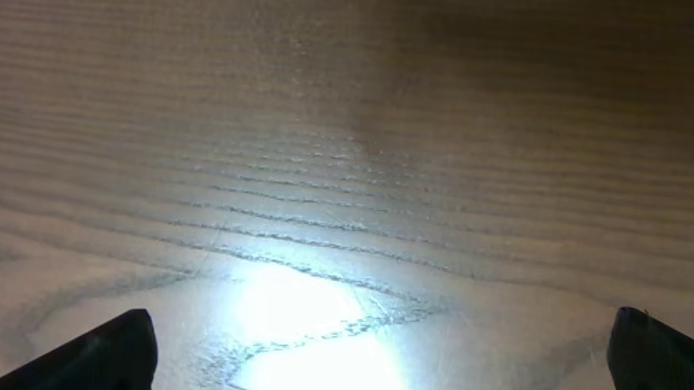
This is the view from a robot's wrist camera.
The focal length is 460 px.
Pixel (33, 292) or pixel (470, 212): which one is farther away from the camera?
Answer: pixel (33, 292)
